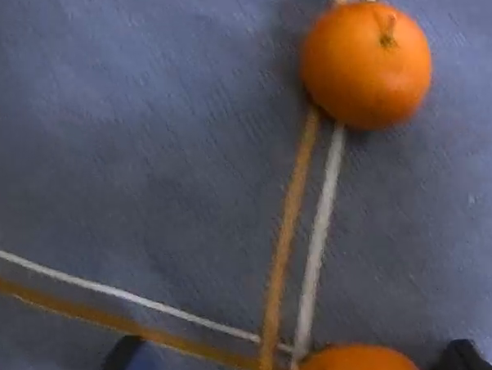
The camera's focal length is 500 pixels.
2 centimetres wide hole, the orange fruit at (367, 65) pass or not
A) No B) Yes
A
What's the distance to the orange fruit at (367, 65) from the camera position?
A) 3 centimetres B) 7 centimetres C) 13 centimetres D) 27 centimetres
C
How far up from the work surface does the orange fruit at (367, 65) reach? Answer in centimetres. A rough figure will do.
3 centimetres
